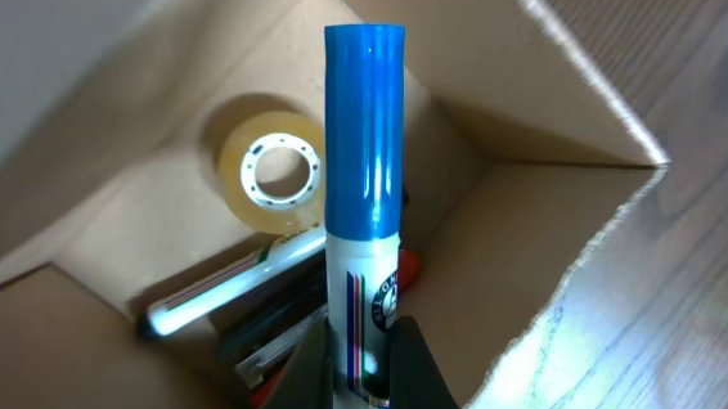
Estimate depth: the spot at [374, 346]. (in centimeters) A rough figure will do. Around 8 centimeters
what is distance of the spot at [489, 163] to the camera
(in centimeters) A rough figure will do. Around 22 centimeters
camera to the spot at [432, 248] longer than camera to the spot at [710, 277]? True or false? False
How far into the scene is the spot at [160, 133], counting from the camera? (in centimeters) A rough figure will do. Around 18 centimeters
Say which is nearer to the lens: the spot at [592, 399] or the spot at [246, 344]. The spot at [246, 344]
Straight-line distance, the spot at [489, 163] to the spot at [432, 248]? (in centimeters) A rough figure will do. Around 6 centimeters
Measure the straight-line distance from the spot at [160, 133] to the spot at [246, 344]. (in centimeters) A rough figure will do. Around 10 centimeters
